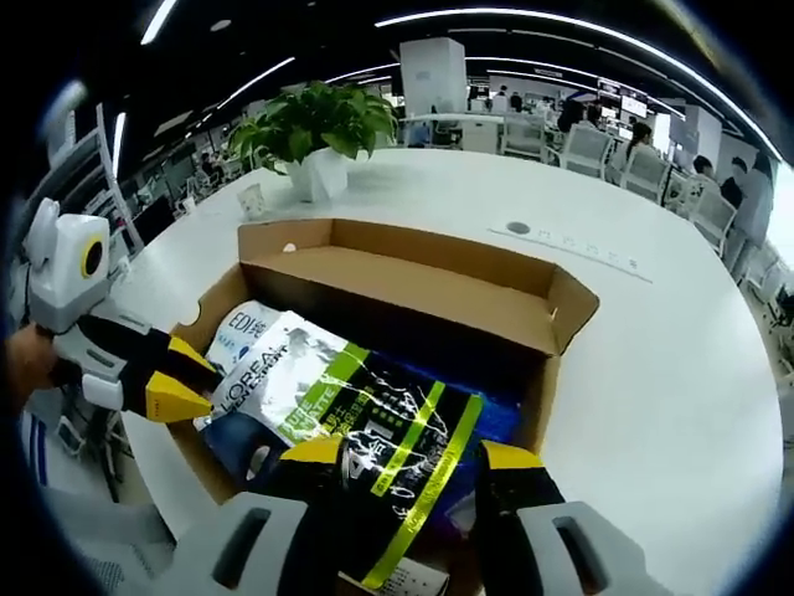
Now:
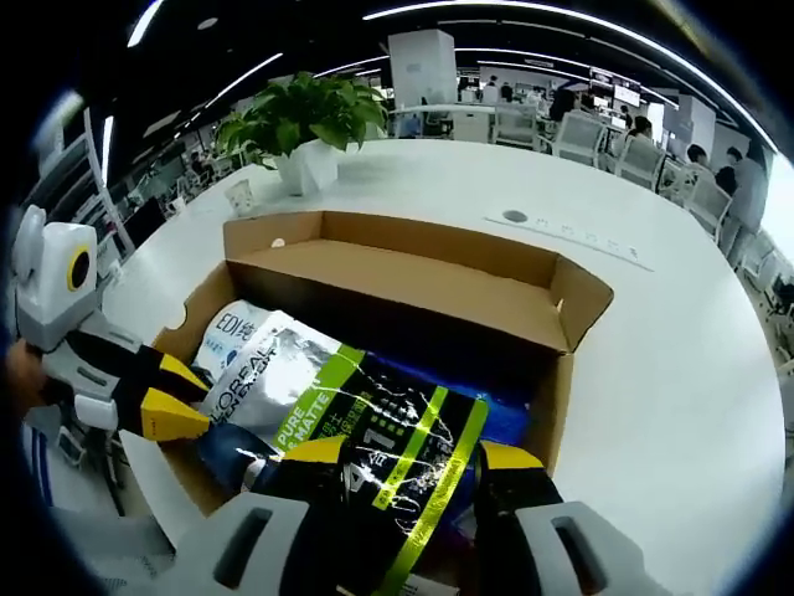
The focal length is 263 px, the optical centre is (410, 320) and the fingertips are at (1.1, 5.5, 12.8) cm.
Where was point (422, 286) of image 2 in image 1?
[425, 292]
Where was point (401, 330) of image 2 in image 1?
[403, 332]
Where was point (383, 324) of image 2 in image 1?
[388, 326]
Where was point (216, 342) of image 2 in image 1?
[228, 338]
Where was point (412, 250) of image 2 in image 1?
[418, 259]
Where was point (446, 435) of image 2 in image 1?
[442, 427]
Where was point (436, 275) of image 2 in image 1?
[439, 283]
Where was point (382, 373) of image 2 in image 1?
[384, 369]
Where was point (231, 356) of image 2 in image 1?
[243, 352]
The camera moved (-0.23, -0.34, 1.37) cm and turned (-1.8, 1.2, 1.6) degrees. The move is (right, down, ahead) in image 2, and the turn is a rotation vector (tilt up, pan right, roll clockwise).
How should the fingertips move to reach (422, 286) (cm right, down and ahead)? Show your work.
In image 1: (425, 292)
Lens distortion: small
Without the rotation = (425, 292) rotated by (1.8, -1.2, -1.6) degrees = (419, 283)
Disparity in x = 419 − 422 = -3 px, too small to triangulate
Depth by eye ≈ 18.4 cm
Right of the camera = (x − centre x) × depth / focal length = (422 − 410) × 18.4 / 263 = 0.8 cm
Down from the camera = (y − centre y) × depth / focal length = (286 − 320) × 18.4 / 263 = -2.4 cm
Offset = (right, down, depth) − fingertips = (0.8, -2.4, 18.4) − (1.1, 5.5, 12.8) = (-0.3, -7.9, 5.6) cm
Between the fingers? no
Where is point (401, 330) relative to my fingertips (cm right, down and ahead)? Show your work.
In image 1: (403, 332)
Lens distortion: small
Without the rotation = (403, 332) rotated by (1.8, -1.2, -1.6) degrees = (398, 324)
Disparity in y = 324 − 330 = -6 px, too small to triangulate
Depth by eye ≈ 15.5 cm
Right of the camera = (x − centre x) × depth / focal length = (401 − 410) × 15.5 / 263 = -0.5 cm
Down from the camera = (y − centre y) × depth / focal length = (330 − 320) × 15.5 / 263 = 0.6 cm
Offset = (right, down, depth) − fingertips = (-0.5, 0.6, 15.5) − (1.1, 5.5, 12.8) = (-1.6, -4.9, 2.7) cm
Between the fingers? no
